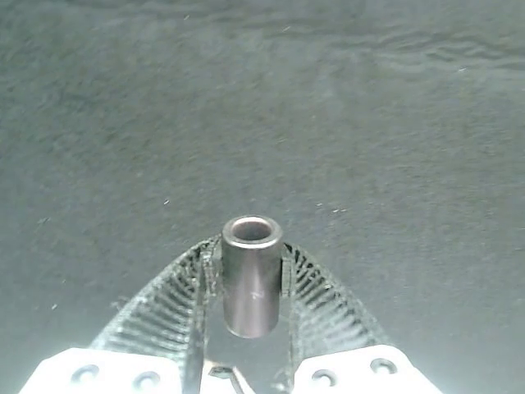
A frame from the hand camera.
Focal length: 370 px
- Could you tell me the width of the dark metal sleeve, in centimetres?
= 2.0
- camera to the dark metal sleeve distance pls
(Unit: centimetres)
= 11.8
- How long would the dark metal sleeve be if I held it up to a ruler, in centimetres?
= 4.2
